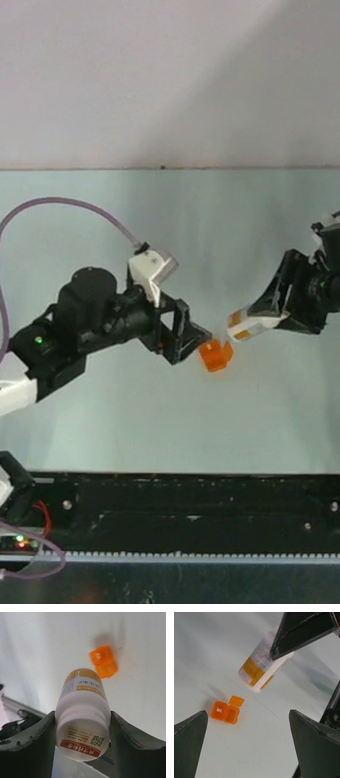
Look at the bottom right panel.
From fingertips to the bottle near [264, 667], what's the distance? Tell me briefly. The distance separating the bottle near [264, 667] from the fingertips is 85 mm.
